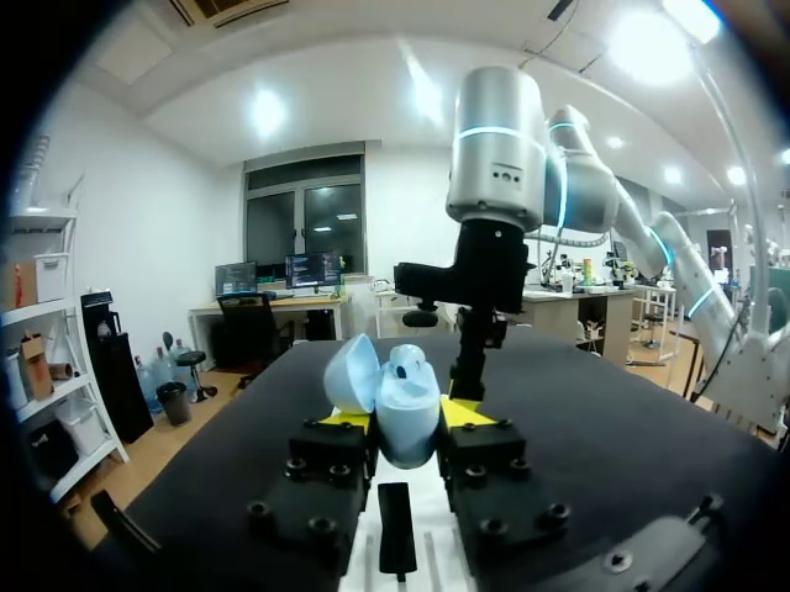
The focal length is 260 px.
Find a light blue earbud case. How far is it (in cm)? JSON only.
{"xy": [407, 415], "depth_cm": 8.6}
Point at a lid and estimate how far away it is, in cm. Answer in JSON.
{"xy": [352, 370], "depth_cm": 9.1}
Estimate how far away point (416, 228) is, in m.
2.762
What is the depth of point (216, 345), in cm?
220.1
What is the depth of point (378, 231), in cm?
275.8
